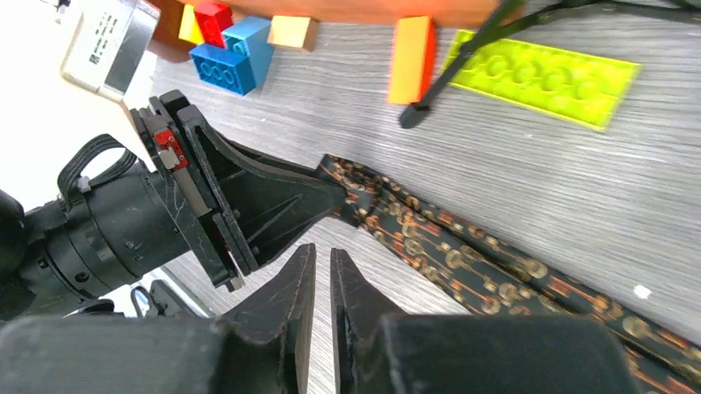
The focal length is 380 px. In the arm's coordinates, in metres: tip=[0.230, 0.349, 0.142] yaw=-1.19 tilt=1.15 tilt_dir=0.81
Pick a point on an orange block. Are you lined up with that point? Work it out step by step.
Orange block: pixel (415, 40)
Spot straight below the gripper: (450, 255)
Offset right in the image ≈ -0.013 m
Offset up in the image ≈ 0.138 m
Image right, in the arm's axes = (cos(yaw), sin(yaw)) = (cos(-1.19), sin(-1.19)) = (0.372, -0.928)
Image up, in the arm's axes = (-sin(yaw), cos(yaw)) = (0.928, 0.372)
Move = offset right · image right + offset up · image up = -0.013 · (0.372, -0.928) + 0.138 · (0.928, 0.372) = (0.123, 0.063) m
New position = tip + move = (0.230, 0.349) + (0.123, 0.063) = (0.353, 0.412) m
Length of the move = √(0.123² + 0.063²) = 0.138 m
Lined up (within 0.02 m)? 0.138 ≥ 0.02, so no
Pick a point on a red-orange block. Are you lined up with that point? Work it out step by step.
Red-orange block: pixel (217, 19)
Spot straight below the gripper: (450, 255)
Offset right in the image ≈ -0.190 m
Offset up in the image ≈ 0.210 m
Image right, in the arm's axes = (cos(yaw), sin(yaw)) = (cos(-1.19), sin(-1.19)) = (0.372, -0.928)
Image up, in the arm's axes = (-sin(yaw), cos(yaw)) = (0.928, 0.372)
Move = offset right · image right + offset up · image up = -0.190 · (0.372, -0.928) + 0.210 · (0.928, 0.372) = (0.124, 0.254) m
New position = tip + move = (0.230, 0.349) + (0.124, 0.254) = (0.354, 0.603) m
Length of the move = √(0.124² + 0.254²) = 0.283 m
Lined up (within 0.02 m)? 0.283 ≥ 0.02, so no
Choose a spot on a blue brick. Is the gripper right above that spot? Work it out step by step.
Blue brick: pixel (222, 65)
Spot straight below the gripper: (450, 255)
Offset right in the image ≈ -0.200 m
Offset up in the image ≈ 0.174 m
Image right, in the arm's axes = (cos(yaw), sin(yaw)) = (cos(-1.19), sin(-1.19)) = (0.372, -0.928)
Image up, in the arm's axes = (-sin(yaw), cos(yaw)) = (0.928, 0.372)
Move = offset right · image right + offset up · image up = -0.200 · (0.372, -0.928) + 0.174 · (0.928, 0.372) = (0.087, 0.250) m
New position = tip + move = (0.230, 0.349) + (0.087, 0.250) = (0.317, 0.599) m
Length of the move = √(0.087² + 0.250²) = 0.265 m
Lined up (within 0.02 m)? 0.265 ≥ 0.02, so no
